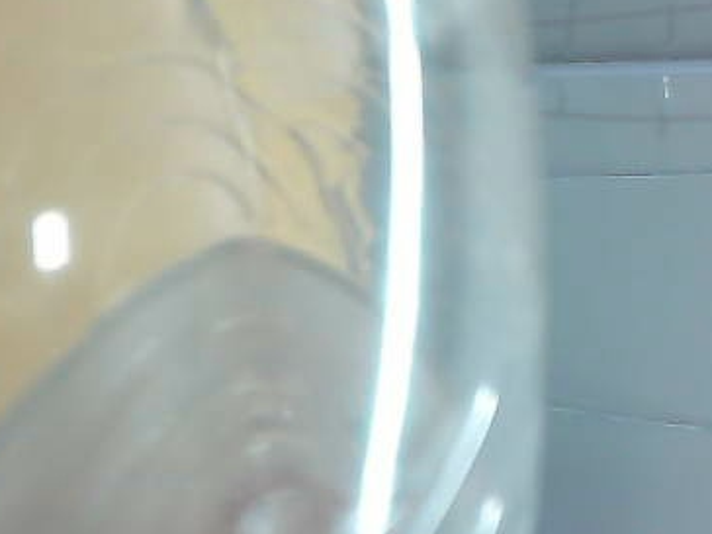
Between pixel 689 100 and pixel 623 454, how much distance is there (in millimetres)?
624

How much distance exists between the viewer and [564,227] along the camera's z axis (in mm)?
1596

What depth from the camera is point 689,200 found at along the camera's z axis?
155.9cm

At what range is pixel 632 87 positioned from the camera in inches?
60.80

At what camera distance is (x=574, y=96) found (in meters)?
1.563

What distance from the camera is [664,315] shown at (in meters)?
1.589

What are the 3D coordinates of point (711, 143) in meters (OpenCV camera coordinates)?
(0.598, -0.210, 1.540)

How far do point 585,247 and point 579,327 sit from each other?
14.2 centimetres

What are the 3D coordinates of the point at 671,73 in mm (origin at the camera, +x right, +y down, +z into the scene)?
(534, -329, 1531)

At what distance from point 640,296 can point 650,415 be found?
20.9cm

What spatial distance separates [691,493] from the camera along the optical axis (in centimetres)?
162.3

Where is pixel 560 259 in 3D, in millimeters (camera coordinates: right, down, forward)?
(360, -15, 1604)

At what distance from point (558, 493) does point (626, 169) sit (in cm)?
59.0

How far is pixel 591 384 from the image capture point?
63.74 inches

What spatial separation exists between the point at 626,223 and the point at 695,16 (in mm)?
364

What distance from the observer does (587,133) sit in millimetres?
1568

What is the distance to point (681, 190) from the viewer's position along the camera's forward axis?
1557 mm

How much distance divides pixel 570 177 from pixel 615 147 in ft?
0.293
